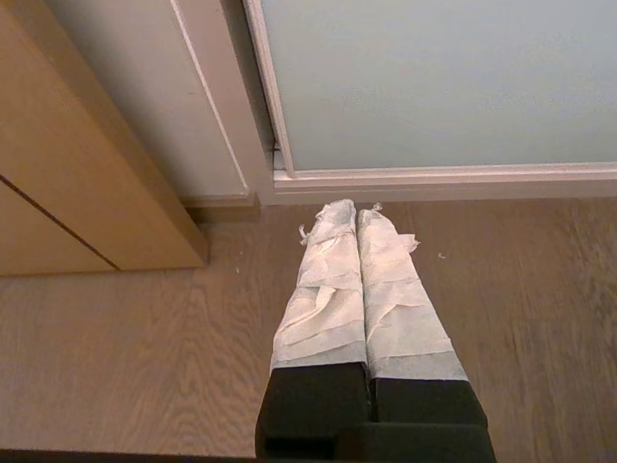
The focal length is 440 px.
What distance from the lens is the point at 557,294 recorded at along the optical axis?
69.2cm

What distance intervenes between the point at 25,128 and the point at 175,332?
39.4 centimetres

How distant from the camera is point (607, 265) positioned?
0.71 m

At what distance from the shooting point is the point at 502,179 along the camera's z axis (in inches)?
28.79

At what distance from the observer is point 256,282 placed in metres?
0.74

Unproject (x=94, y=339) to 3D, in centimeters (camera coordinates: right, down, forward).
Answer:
(-35.0, 17.7, 71.7)

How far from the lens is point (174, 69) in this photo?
19.80 inches

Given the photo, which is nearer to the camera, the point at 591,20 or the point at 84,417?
the point at 591,20

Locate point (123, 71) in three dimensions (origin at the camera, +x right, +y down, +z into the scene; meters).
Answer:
(-0.212, -0.183, 0.503)

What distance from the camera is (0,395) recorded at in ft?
2.28

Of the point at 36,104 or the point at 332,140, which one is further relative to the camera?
the point at 332,140

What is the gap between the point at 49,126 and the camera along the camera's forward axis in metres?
0.42

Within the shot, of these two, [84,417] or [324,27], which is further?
[84,417]

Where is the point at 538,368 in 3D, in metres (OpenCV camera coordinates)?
(0.343, 0.204, 0.645)

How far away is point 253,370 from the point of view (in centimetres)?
67.4

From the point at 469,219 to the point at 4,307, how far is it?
0.82 metres

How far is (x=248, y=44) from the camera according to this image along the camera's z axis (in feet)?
1.75

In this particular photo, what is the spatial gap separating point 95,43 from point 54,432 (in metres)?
0.56

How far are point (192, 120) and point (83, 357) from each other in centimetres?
42.7

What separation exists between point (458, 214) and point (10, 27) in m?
0.67

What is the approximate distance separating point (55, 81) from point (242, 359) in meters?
0.47
